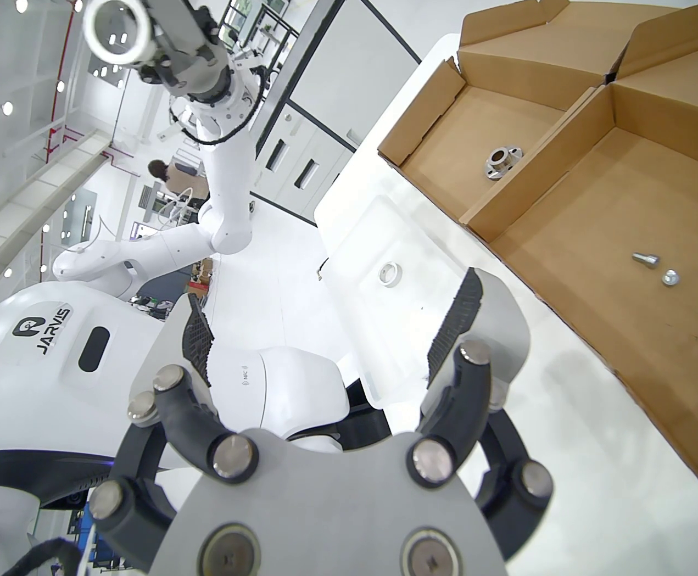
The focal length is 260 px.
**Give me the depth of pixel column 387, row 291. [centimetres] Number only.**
51.9

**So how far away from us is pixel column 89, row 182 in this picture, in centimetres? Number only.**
464.8

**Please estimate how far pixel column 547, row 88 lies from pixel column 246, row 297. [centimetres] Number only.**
345.4

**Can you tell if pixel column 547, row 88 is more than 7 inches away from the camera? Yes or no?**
Yes

